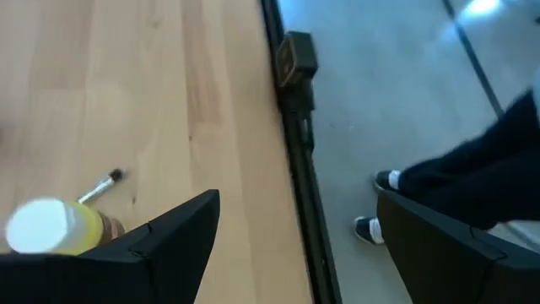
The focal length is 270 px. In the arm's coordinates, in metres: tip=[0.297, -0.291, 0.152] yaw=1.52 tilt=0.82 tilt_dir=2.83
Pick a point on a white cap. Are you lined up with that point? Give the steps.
White cap: at (40, 225)
Going straight down, the gripper lands at: (238, 245)
Error right in the picture ≈ -0.112 m
Error up in the picture ≈ -0.005 m (as if seen from straight overhead; perspective puts the point's pixel above the landing spot)
Picture right, in the arm's axes = (cos(yaw), sin(yaw)) = (cos(1.52), sin(1.52)) = (0.051, 0.999)
Picture up, in the arm's axes = (-sin(yaw), cos(yaw)) = (-0.999, 0.051)
Move = error right · picture right + error up · picture up = -0.112 · (0.051, 0.999) + (-0.005) · (-0.999, 0.051) = (-0.001, -0.112) m
Target = tip + move = (0.297, -0.291) + (-0.001, -0.112) = (0.296, -0.403) m
Length of the move = √((-0.001)² + (-0.112)²) = 0.112 m
Lined up (within 0.02 m)? 0.112 ≥ 0.02, so no
